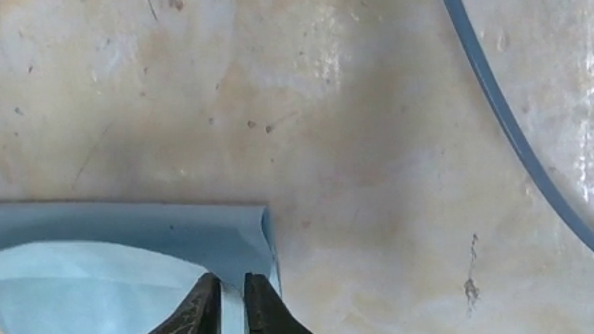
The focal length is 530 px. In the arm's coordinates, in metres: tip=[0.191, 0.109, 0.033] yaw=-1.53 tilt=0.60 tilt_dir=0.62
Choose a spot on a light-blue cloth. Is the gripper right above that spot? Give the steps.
Light-blue cloth: at (77, 276)
Where the gripper would land: (259, 250)
Error right in the image ~ -0.071 m
Error up in the image ~ -0.022 m
Image right, in the arm's axes = (cos(yaw), sin(yaw)) = (cos(-1.53), sin(-1.53)) = (0.041, -0.999)
Image up, in the arm's axes = (-sin(yaw), cos(yaw)) = (0.999, 0.041)
Move = error right * image right + error up * image up = -0.071 * (0.041, -0.999) + (-0.022) * (0.999, 0.041) = (-0.025, 0.070) m
Goal = tip + move = (0.191, 0.109) + (-0.025, 0.070) = (0.166, 0.179) m
Length of the move = sqrt((-0.025)**2 + 0.070**2) = 0.074 m
Lined up (within 0.02 m)? 0.074 >= 0.02, so no
